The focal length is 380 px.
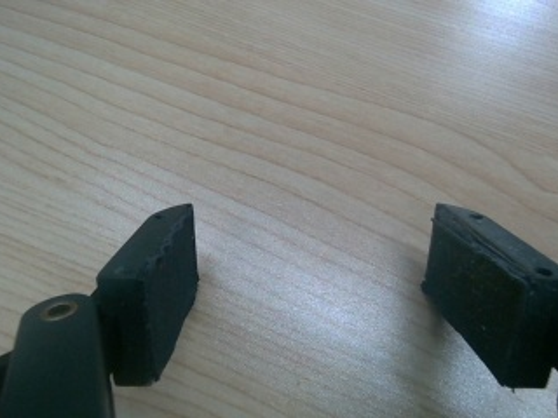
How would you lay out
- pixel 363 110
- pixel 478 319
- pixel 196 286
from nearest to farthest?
1. pixel 478 319
2. pixel 196 286
3. pixel 363 110

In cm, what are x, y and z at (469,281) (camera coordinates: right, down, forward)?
(3.8, 1.5, 7.6)

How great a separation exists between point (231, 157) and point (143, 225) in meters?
0.055

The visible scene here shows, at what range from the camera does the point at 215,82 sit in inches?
5.84

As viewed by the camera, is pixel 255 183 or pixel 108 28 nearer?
pixel 255 183

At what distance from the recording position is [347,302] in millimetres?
106

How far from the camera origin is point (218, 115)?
14.0 cm

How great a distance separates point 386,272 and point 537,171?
0.066 metres

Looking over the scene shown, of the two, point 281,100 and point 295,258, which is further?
point 281,100

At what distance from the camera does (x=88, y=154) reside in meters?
0.132

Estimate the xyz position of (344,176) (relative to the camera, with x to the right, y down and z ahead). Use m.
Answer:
(0.022, -0.011, 0.126)

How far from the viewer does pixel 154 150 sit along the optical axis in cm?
13.2

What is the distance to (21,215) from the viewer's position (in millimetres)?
121

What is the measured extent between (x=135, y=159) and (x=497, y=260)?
11.2cm

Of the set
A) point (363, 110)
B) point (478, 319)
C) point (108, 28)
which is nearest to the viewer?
point (478, 319)

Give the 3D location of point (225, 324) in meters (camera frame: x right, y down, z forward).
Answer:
(-0.015, 0.032, 0.104)

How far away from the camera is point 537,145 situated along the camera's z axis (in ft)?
0.431

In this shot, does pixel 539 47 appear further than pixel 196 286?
Yes

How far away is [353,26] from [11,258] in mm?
156

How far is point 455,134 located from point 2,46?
0.615ft

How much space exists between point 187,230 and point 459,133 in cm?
10.3

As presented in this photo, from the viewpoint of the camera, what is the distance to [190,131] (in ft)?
0.448

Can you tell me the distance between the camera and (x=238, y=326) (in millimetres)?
103
